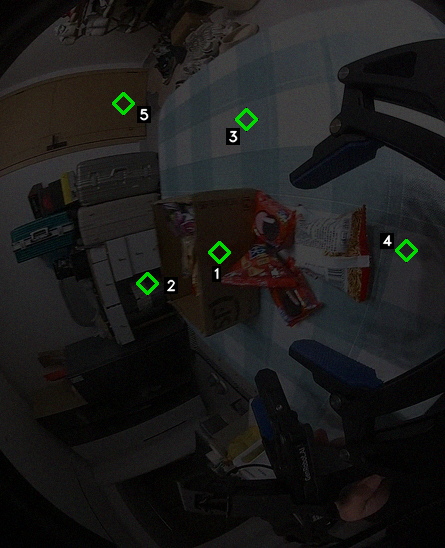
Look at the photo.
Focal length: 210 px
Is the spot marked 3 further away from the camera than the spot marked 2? no
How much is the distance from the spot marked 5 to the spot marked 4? about 2.480 m
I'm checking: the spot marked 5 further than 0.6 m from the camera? yes
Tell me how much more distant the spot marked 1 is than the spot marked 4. about 0.110 m
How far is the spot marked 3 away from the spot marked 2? about 1.833 m
